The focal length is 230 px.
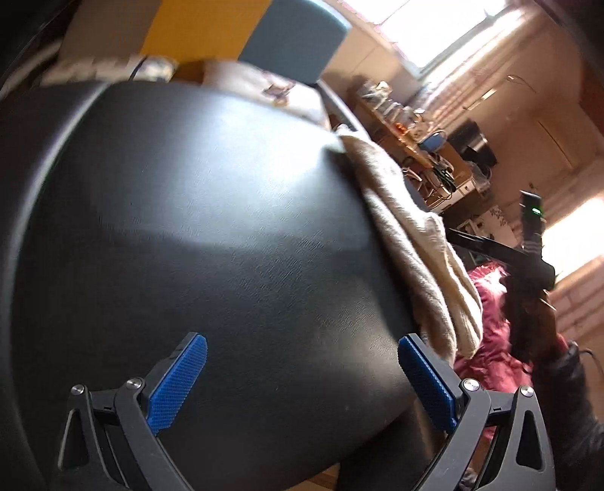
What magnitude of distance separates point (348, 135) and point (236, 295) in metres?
0.364

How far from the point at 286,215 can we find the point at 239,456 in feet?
0.841

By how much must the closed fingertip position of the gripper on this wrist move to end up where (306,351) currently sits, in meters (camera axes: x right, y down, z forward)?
(0.003, 0.049, 0.076)

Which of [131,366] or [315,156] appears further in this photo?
[315,156]

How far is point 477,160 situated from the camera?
1.759 meters

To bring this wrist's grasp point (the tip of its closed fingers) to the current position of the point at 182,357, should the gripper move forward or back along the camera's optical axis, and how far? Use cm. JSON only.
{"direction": "back", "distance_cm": 4.4}

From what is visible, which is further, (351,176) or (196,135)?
(351,176)

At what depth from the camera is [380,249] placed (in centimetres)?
36.0

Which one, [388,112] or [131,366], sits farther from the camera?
[388,112]

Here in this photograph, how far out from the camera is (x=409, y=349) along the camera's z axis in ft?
0.337

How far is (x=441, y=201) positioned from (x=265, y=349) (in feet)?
6.689

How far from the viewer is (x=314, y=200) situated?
32.0 centimetres

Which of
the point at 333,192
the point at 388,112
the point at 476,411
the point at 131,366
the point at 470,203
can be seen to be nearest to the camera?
the point at 476,411

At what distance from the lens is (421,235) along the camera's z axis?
1.060 feet

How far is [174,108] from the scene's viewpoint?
25.0cm

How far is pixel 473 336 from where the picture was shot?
0.293m

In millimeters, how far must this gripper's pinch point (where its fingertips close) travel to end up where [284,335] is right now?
80

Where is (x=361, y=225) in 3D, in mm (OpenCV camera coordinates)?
(94, -59, 362)

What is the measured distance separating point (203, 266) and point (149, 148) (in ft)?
0.543

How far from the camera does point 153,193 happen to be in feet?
0.615

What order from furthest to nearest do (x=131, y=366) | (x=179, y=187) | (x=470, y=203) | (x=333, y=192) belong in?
(x=470, y=203)
(x=333, y=192)
(x=179, y=187)
(x=131, y=366)

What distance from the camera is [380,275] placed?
1.073 ft

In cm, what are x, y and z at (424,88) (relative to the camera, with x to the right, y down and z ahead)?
(85.3, -121.8, 111.4)

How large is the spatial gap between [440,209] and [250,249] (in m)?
2.375

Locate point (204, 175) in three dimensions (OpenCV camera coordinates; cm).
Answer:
(-11.1, -9.8, 23.2)

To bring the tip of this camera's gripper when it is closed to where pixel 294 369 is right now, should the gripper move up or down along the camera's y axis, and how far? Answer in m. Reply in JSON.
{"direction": "down", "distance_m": 0.061}

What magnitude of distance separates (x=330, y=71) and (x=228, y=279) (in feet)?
4.438
